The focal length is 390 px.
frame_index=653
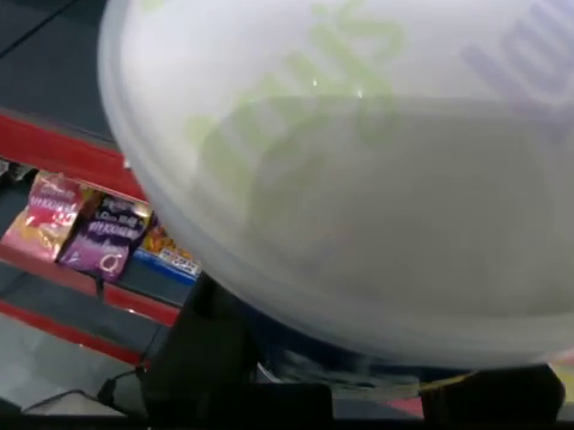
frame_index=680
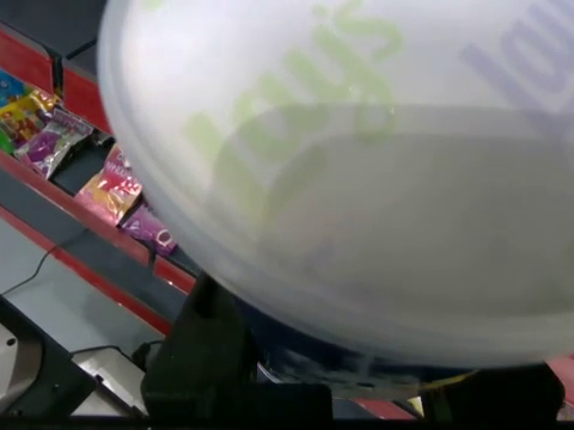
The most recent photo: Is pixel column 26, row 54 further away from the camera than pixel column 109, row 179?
nope
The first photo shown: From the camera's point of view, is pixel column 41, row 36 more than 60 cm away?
nope
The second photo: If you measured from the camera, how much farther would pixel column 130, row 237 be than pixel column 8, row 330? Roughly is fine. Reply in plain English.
Pixel column 130, row 237 sits 32 cm further back.
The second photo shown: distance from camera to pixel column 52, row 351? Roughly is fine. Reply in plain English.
Pixel column 52, row 351 sits about 41 cm away.
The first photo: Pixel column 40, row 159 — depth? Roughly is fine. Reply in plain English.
35 cm.
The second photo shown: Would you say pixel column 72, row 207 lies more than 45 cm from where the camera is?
yep
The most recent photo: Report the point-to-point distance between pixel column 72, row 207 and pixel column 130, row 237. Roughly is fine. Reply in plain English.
About 16 cm, straight-line.
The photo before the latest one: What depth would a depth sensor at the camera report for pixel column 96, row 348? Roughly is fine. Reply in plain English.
I'd estimate 103 cm.
